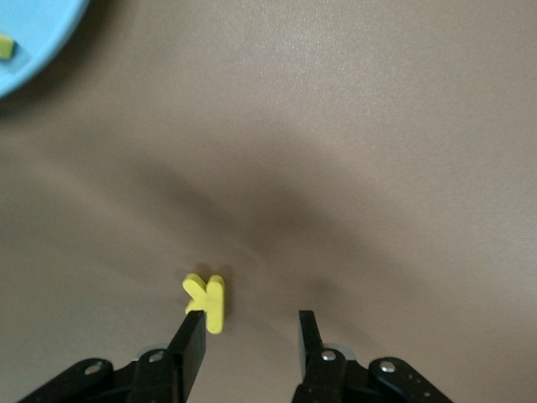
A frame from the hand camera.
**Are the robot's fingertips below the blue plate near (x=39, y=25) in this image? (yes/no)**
Yes

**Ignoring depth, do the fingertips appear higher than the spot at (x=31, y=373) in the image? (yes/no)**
Yes

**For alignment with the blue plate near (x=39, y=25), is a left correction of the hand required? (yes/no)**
Yes

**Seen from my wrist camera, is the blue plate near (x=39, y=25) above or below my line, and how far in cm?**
14.4 centimeters up

